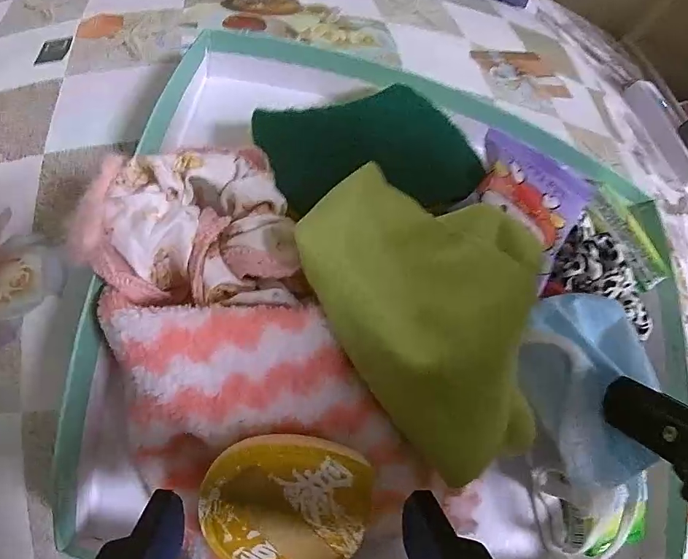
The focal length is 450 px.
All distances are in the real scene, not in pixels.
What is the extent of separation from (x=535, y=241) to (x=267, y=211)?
0.294 feet

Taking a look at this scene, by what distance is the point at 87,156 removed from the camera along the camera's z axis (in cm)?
18.0

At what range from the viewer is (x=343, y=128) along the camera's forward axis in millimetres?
181

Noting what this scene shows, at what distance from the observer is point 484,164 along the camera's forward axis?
0.199m

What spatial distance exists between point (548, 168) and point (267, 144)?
0.136 m

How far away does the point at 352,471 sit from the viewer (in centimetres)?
11.1

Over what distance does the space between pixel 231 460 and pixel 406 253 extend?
0.247 ft

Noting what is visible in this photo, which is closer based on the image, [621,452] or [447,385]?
[447,385]

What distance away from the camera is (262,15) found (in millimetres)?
253

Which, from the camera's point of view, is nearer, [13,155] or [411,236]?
[411,236]

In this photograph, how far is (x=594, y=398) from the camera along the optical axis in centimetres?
14.0

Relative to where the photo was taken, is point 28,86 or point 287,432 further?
point 28,86

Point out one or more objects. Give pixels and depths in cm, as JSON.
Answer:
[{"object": "pink-and-white fuzzy sock", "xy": [234, 372], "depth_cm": 11.4}, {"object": "dark green cloth", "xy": [365, 147], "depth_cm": 17.9}]

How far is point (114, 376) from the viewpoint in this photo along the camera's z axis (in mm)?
137

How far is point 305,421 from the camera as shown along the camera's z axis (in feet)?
0.390

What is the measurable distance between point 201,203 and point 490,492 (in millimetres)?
160

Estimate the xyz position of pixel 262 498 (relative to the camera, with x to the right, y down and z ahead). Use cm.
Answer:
(-2.1, 5.7, 10.6)

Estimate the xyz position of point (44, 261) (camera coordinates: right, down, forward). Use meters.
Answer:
(-0.121, -0.014, 0.155)
